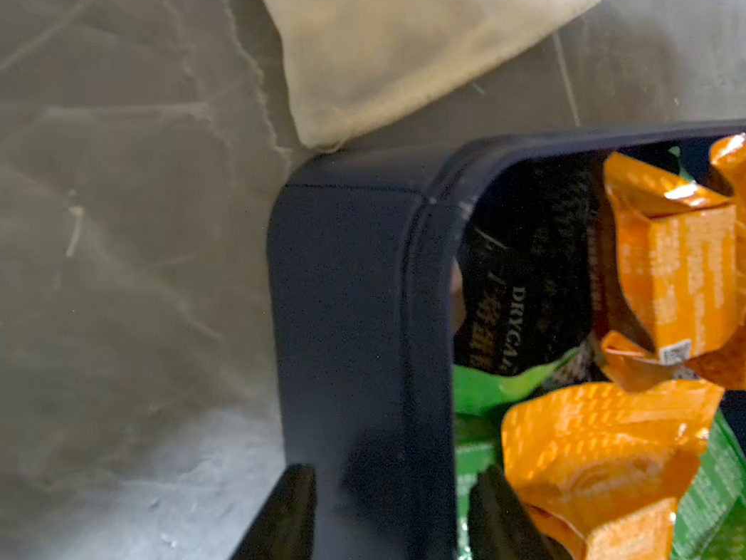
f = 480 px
Input: Where along the depth axis is the navy storage box at [379, 450], counting from the camera? Roughly is fine. Reply in plain English.
Output: Around 0.08 m.
Input: Left of the end effector or right of it, where's the green packet at [725, 509]? Reply in plain English.
Output: From what I can see, right.
Input: Which way, up or down in the wrist camera picture, should the jaws move so they point straight at the green packet at [725, 509]? Reply in plain English.
Output: Down, in the camera frame.
